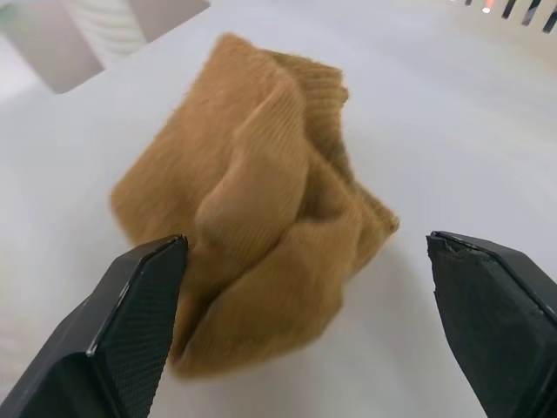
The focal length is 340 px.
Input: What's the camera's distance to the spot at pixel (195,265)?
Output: roughly 3.7 in
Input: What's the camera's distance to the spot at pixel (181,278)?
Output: roughly 3.6 in
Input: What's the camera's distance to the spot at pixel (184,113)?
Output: roughly 4.5 in
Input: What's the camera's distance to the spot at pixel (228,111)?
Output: roughly 4.1 in
